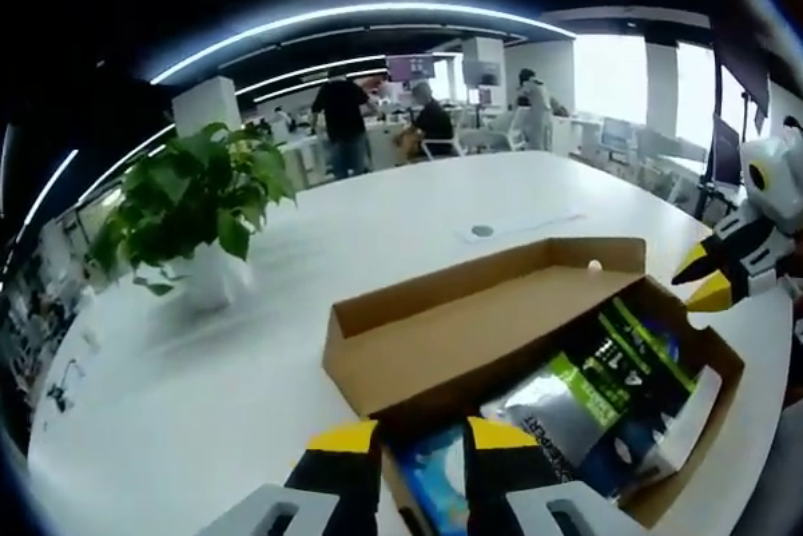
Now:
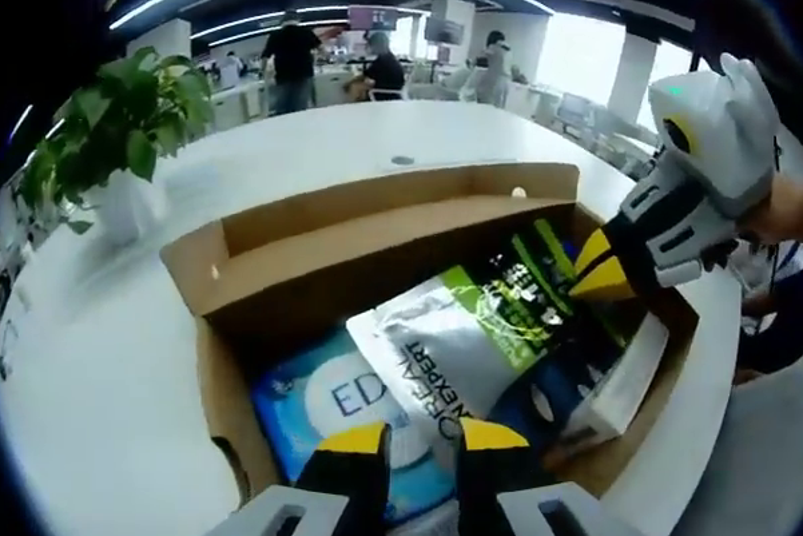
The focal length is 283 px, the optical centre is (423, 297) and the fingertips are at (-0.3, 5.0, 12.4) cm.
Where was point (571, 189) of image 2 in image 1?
[640, 263]
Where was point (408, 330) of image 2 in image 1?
[525, 408]
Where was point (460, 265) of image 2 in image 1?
[562, 351]
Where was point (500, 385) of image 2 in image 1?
[591, 441]
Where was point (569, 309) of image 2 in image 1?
[648, 367]
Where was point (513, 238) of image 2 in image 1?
[599, 315]
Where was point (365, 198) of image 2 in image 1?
[464, 280]
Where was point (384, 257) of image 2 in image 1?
[508, 355]
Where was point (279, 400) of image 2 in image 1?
[420, 468]
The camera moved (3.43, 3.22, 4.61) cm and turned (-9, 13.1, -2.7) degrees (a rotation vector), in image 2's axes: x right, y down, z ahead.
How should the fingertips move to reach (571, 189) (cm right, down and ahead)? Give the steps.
Same point in image 1: (640, 263)
Lens distortion: too large to triangulate
Estimated depth: about 22.6 cm
Right of the camera: about 13.9 cm
Down from the camera: about -10.1 cm
Offset = (right, down, depth) - fingertips = (13.9, -10.1, 22.6) - (-0.3, 5.0, 12.4) = (14.2, -15.1, 10.2) cm
If I closed now, would that point be between the fingertips? no
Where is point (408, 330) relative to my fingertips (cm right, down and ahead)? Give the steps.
Same point in image 1: (525, 408)
Lens distortion: too large to triangulate
Estimated depth: about 15.7 cm
Right of the camera = (x - centre x) * depth / focal length = (408 - 423) * 15.7 / 283 = -0.8 cm
Down from the camera = (y - centre y) * depth / focal length = (330 - 297) * 15.7 / 283 = 1.8 cm
Offset = (right, down, depth) - fingertips = (-0.8, 1.8, 15.7) - (-0.3, 5.0, 12.4) = (-0.5, -3.2, 3.3) cm
If I closed now, would that point be between the fingertips? no
